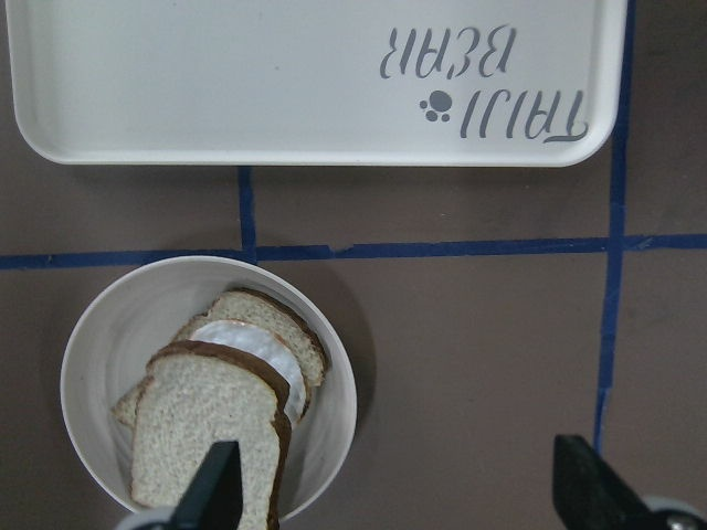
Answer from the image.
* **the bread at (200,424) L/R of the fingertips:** Left.
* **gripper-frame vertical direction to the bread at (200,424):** Down.
